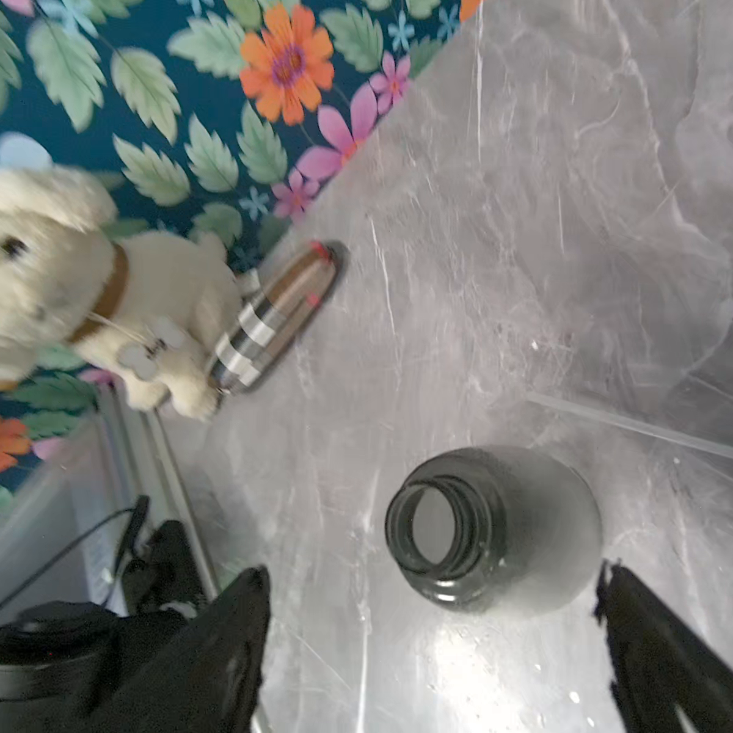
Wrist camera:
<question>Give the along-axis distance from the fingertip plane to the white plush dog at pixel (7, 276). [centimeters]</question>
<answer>20.4 cm along the approach axis.</answer>
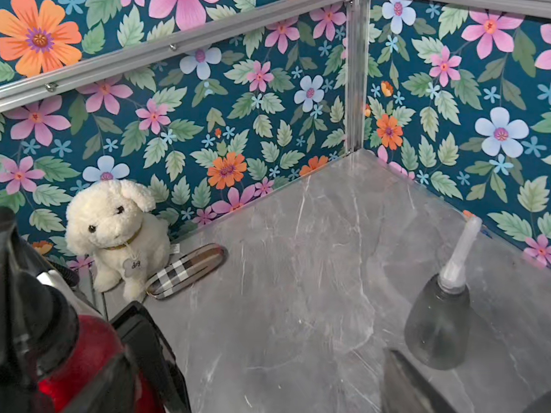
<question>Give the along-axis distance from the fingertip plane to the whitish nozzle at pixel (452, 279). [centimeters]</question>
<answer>26.3 cm along the approach axis.</answer>
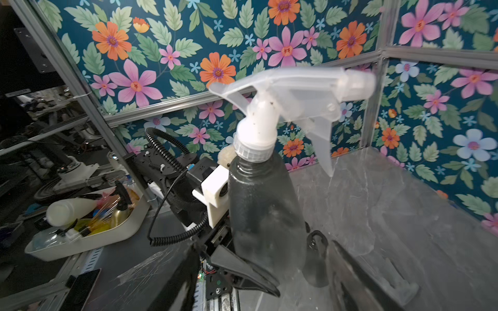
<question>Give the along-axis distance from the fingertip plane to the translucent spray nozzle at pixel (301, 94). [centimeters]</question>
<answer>3.8 cm along the approach axis.</answer>
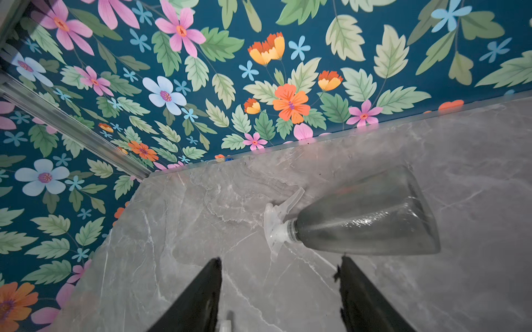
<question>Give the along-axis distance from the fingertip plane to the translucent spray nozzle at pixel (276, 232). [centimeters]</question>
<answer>15.8 cm along the approach axis.</answer>
